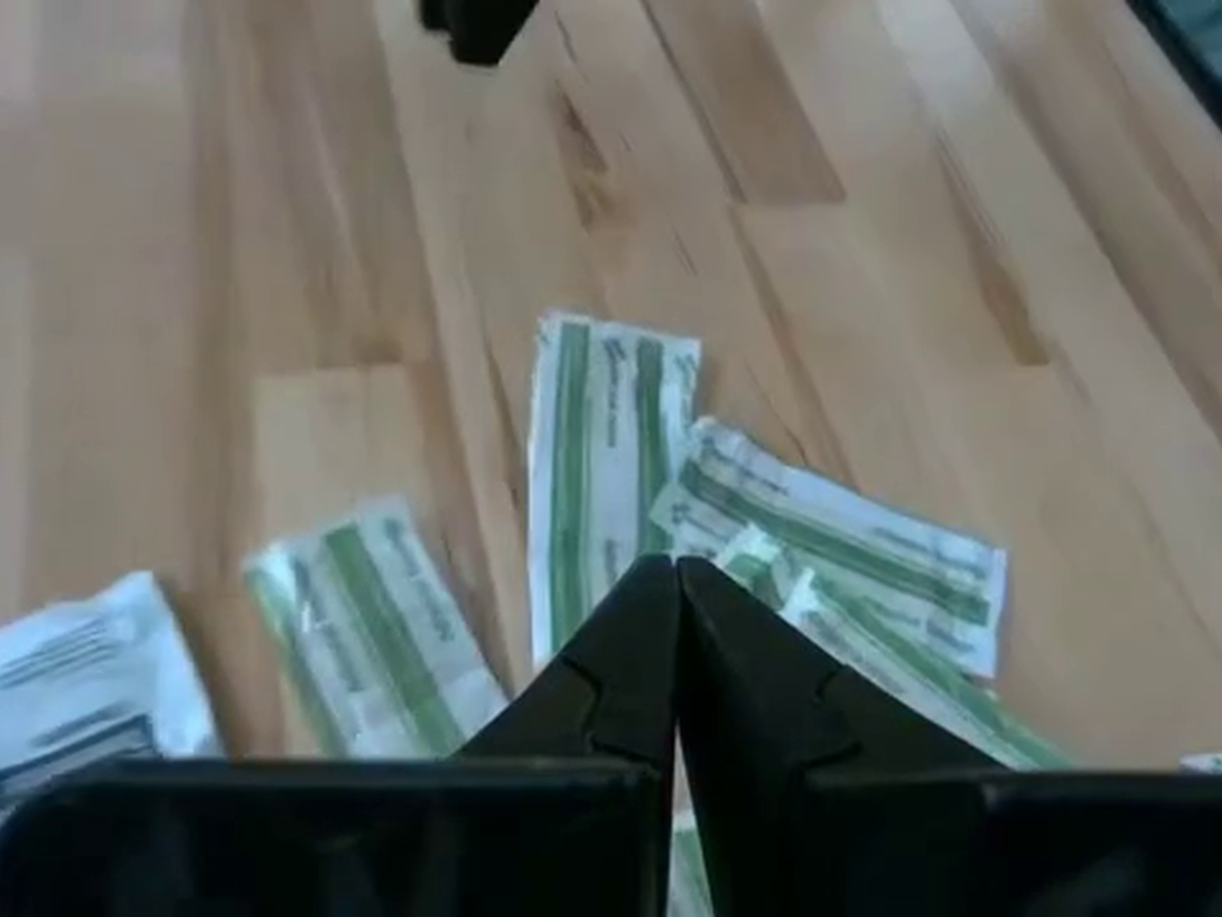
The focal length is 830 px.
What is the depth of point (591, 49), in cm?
26.5
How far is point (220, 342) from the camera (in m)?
0.189
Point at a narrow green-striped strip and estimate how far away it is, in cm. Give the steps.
Position in the image: (823, 543)
Edges: (682, 477), (988, 617)
Apparent span = √((988 - 682)² + (617 - 477)²) = 337 px
Physical span ≈ 8.1 cm
Depth = focal length × physical span / apparent span = 830 × 8.1 / 337 = 19.9 cm
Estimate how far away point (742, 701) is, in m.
0.072
